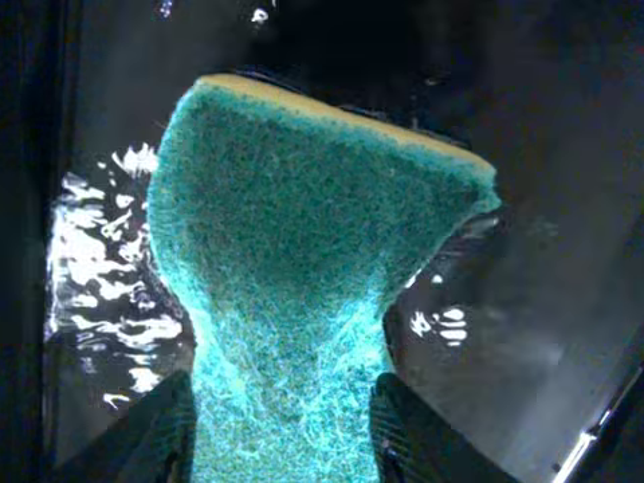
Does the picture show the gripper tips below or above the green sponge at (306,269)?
Below

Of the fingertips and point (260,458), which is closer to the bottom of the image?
Point (260,458)

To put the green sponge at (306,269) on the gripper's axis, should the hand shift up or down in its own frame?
Up

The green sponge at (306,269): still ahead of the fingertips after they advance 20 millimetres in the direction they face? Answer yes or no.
No

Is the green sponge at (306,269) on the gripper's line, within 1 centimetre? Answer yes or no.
No

